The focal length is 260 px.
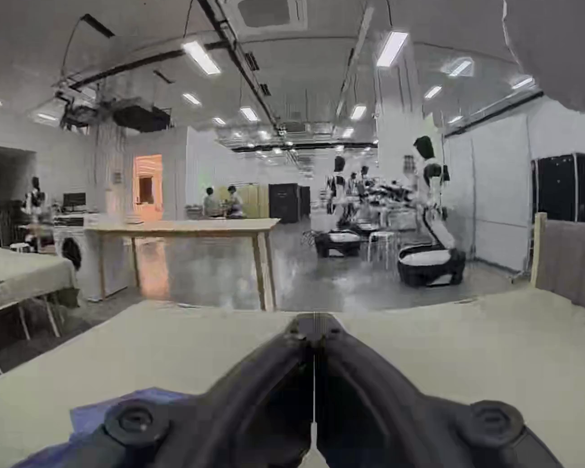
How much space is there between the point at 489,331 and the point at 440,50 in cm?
764.3

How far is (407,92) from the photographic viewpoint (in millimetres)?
5158

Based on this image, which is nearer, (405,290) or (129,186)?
(405,290)

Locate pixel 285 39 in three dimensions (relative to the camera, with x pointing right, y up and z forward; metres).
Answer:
(-0.287, 4.893, 5.241)

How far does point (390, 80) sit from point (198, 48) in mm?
4513

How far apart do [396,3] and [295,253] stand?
5.63m

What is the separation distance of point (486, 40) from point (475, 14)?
4.361ft

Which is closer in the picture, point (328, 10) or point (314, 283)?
point (314, 283)

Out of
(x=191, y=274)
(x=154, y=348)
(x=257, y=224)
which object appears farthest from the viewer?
(x=191, y=274)

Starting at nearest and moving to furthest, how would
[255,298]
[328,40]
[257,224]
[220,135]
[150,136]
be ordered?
[257,224] → [255,298] → [328,40] → [150,136] → [220,135]

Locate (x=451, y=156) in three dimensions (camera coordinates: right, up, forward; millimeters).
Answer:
(2440, 1142, 3304)

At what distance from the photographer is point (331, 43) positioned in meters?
5.34

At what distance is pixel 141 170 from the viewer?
6850 millimetres

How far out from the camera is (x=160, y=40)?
14.710ft

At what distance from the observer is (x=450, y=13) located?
11.384 feet

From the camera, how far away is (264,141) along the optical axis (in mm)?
8243

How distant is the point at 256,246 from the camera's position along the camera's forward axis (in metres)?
1.91

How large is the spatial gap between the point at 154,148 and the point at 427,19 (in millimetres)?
8108

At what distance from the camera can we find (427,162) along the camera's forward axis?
2.27 metres

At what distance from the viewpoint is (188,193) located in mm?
6797

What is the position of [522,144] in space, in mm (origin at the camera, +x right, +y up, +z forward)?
(2410, 874, 1831)

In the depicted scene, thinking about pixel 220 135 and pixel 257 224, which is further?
pixel 220 135

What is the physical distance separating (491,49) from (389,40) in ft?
15.40
